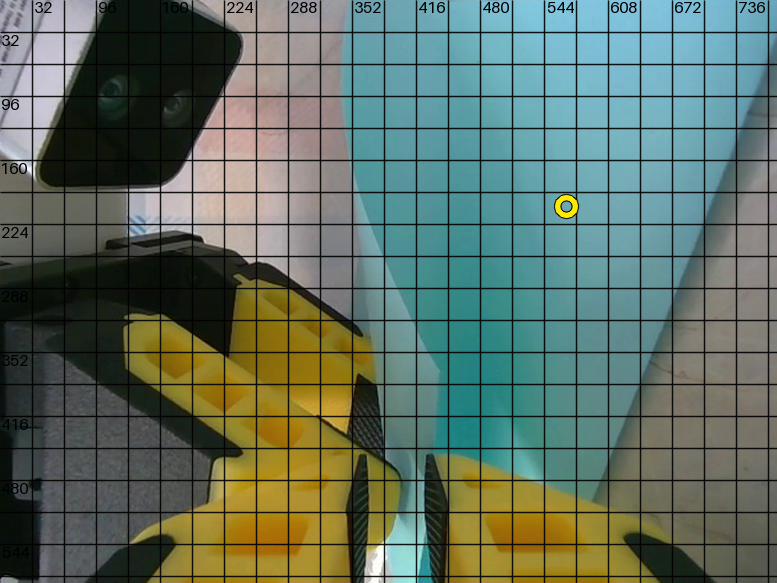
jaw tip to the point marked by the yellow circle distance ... 57 mm.
